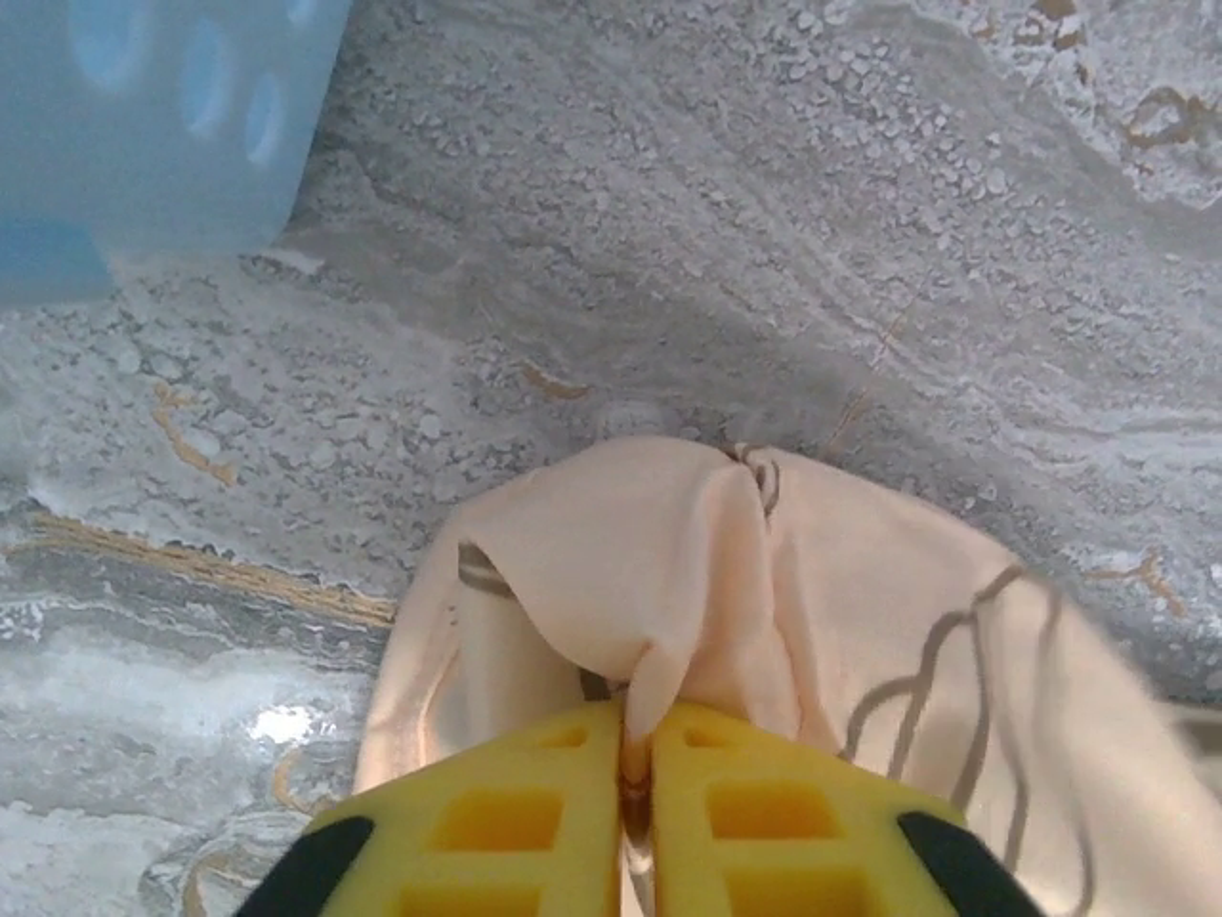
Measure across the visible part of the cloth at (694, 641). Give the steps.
Real span ≈ 12.7 cm
Opposite edges: (410, 591), (1173, 728)
Apparent span = √((1173 - 410)² + (728 - 591)²) = 775 px
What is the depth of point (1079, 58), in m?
0.106
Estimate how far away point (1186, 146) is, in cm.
11.0
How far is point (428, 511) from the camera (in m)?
0.111
